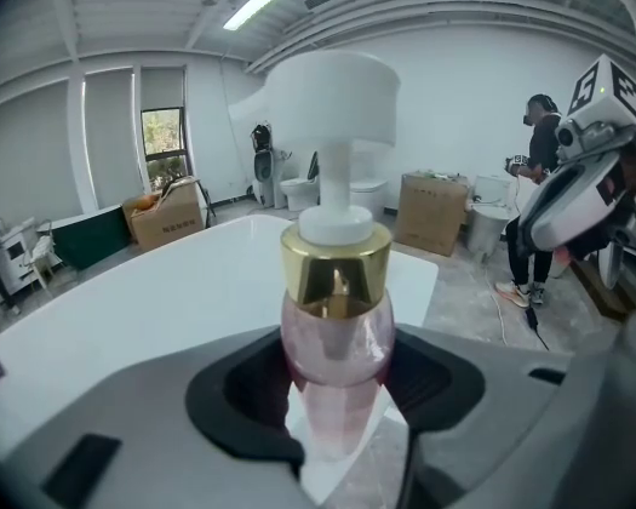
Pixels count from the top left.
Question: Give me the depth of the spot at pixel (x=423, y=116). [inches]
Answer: 65.0 inches.

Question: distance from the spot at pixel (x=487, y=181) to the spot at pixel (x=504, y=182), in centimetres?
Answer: 19.0 centimetres

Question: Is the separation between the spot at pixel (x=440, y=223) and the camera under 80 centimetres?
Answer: No.

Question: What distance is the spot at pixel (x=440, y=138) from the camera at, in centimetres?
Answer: It's roughly 164.8 centimetres from the lens.

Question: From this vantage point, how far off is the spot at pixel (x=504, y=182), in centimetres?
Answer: The camera is 125.8 centimetres from the spot at pixel (x=504, y=182).

